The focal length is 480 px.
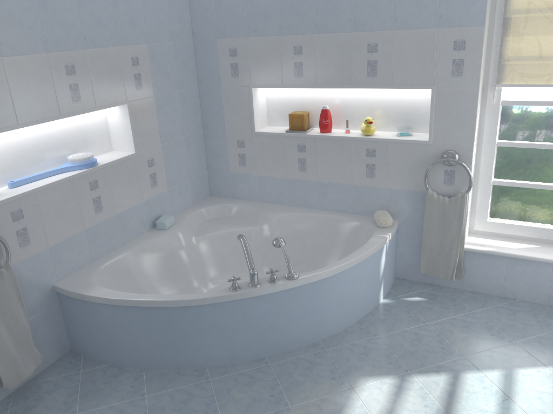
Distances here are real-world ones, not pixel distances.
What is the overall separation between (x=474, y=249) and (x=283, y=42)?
185cm

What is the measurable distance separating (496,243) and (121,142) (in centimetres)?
253

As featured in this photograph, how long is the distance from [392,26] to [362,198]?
113cm

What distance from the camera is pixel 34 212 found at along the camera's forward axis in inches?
99.1

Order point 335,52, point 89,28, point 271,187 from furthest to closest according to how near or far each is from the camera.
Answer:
point 271,187, point 335,52, point 89,28

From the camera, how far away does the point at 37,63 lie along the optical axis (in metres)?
2.44

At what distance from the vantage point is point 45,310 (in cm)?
265

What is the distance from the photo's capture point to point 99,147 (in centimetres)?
310

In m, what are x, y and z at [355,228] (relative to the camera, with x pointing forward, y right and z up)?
(3.31, 0.55, -0.15)

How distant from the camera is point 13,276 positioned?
2383mm

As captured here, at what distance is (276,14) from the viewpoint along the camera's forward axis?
124 inches

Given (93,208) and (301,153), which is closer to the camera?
(93,208)

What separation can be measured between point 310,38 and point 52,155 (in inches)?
69.0

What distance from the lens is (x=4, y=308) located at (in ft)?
7.74

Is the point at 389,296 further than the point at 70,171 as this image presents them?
Yes

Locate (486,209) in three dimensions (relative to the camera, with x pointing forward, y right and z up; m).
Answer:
(3.15, 1.39, -0.02)

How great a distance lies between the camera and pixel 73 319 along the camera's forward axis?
2707 mm

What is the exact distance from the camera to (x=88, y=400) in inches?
96.1

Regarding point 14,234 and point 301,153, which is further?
point 301,153

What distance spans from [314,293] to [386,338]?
0.53m

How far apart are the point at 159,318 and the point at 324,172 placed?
1.55m

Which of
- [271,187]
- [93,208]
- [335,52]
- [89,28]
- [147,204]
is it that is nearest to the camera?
[89,28]

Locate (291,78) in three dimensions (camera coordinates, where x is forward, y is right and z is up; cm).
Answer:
(327, 10, 87)
